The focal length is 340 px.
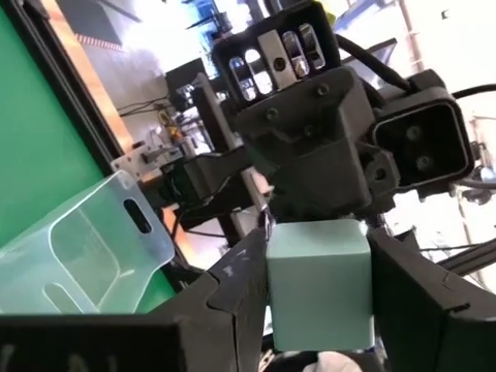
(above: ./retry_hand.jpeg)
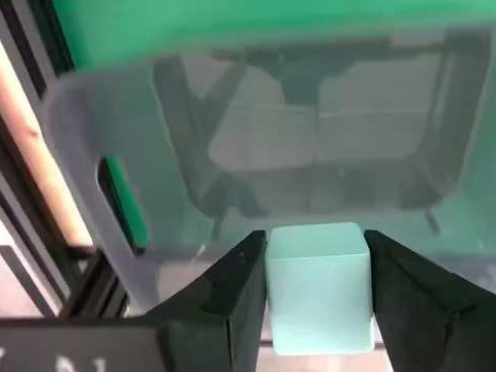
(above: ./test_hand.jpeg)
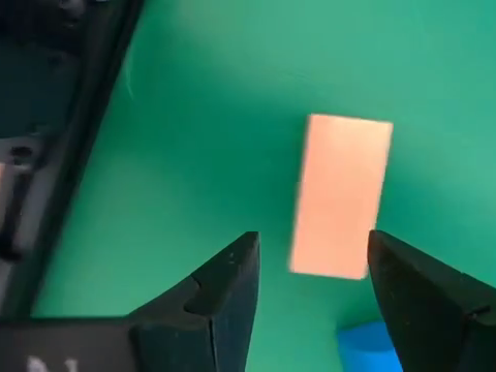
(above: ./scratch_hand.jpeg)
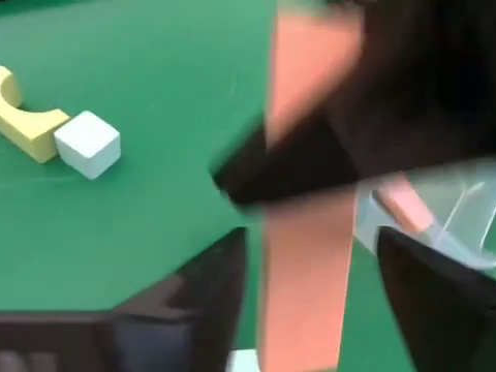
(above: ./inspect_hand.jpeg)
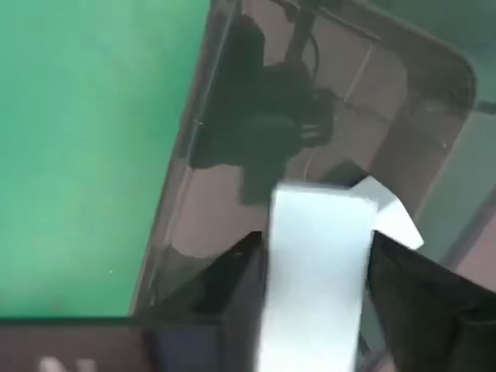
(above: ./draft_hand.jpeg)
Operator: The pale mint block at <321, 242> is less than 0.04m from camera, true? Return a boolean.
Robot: false
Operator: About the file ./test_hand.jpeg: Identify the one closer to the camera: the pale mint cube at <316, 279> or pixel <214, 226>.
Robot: Pretty sure it's the pale mint cube at <316, 279>.
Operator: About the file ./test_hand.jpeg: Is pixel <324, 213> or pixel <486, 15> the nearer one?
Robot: Pretty sure it's pixel <486, 15>.
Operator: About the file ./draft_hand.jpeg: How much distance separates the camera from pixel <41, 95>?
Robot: Approximately 0.13m.
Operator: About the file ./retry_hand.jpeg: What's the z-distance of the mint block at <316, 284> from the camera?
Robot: Approximately 0.09m.
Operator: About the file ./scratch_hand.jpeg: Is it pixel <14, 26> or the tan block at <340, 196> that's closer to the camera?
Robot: The closer one is pixel <14, 26>.
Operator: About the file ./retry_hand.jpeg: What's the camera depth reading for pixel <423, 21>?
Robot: The camera is 3.21m from pixel <423, 21>.
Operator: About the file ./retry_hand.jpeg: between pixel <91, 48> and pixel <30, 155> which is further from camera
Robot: Pixel <91, 48> sits farther back.
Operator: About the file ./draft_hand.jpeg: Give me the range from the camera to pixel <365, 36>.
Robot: 0.14m or so.
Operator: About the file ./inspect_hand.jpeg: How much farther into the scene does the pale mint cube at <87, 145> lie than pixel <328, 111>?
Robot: It's 0.14m deeper.
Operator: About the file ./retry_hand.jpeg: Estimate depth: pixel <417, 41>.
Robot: It's about 3.41m away.
